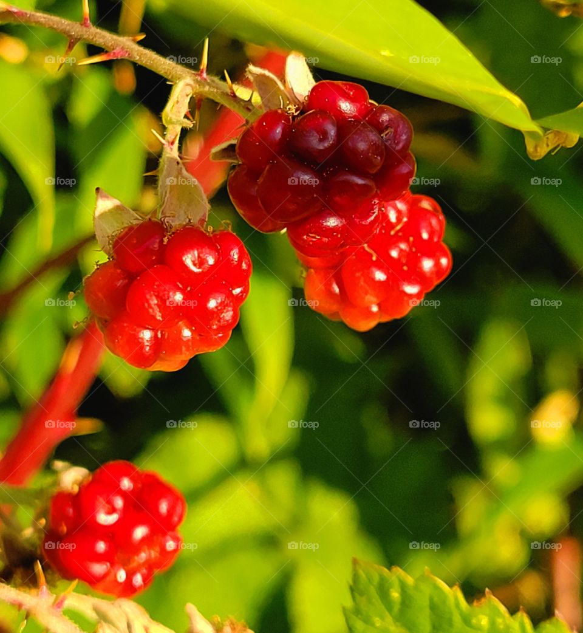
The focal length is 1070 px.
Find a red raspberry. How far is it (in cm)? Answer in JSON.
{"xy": [322, 167], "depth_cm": 8.2}
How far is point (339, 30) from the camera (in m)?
0.082
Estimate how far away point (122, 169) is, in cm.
11.2
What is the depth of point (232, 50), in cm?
11.1
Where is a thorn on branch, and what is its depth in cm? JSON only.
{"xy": [105, 57], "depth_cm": 8.3}
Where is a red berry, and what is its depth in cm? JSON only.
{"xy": [116, 530], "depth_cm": 9.4}
